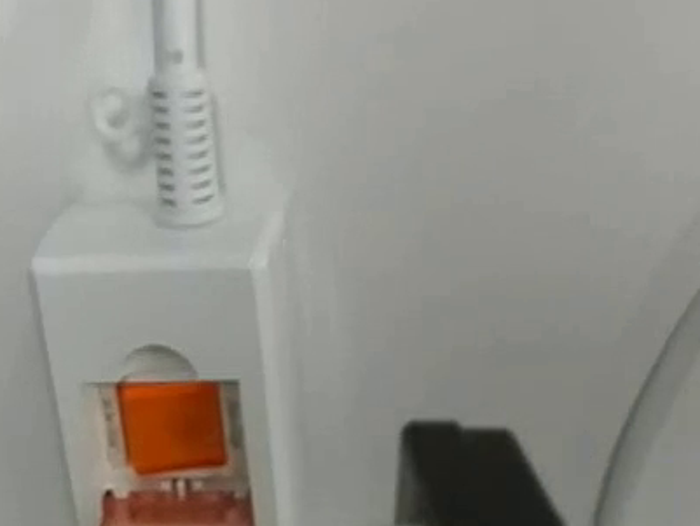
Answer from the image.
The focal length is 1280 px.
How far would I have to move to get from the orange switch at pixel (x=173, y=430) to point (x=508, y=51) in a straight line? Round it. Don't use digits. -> four inches
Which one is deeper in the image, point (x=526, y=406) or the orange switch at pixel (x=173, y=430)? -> point (x=526, y=406)
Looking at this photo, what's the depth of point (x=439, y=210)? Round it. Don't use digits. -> eleven inches
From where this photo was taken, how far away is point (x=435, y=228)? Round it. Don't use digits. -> eleven inches
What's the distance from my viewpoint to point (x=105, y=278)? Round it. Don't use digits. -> nine inches
